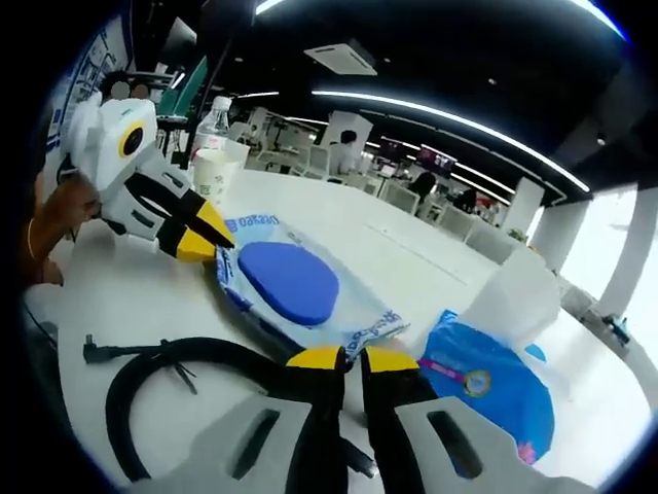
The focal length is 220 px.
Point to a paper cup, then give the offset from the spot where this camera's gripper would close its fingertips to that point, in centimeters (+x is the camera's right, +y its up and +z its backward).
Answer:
(211, 175), offset (-20.0, 15.8, -11.3)

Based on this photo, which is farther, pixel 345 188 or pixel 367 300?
pixel 345 188

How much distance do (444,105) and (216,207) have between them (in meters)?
4.303

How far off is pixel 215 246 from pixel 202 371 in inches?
4.74

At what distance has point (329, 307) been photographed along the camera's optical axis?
0.606 ft

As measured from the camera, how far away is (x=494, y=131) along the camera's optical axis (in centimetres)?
287.2

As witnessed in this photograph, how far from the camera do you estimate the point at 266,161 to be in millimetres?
3840

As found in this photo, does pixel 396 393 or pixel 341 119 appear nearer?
pixel 396 393

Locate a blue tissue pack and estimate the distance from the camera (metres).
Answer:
(483, 382), 0.096 metres

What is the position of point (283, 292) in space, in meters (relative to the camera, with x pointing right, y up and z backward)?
(-0.057, -0.036, -0.180)

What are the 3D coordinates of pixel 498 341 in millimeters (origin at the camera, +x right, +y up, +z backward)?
(86, -52, -96)

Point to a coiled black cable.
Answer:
(175, 376)

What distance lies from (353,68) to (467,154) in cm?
329.4

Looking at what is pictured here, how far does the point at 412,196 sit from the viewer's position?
7.703 feet

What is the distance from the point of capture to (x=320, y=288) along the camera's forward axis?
20.3 centimetres

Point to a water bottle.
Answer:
[211,129]

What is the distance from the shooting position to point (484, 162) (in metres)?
4.097

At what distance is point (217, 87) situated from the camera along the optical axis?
11.191 ft

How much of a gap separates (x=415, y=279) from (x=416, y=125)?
5012 mm

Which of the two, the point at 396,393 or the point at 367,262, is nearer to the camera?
the point at 396,393

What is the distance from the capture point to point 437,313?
0.268 metres
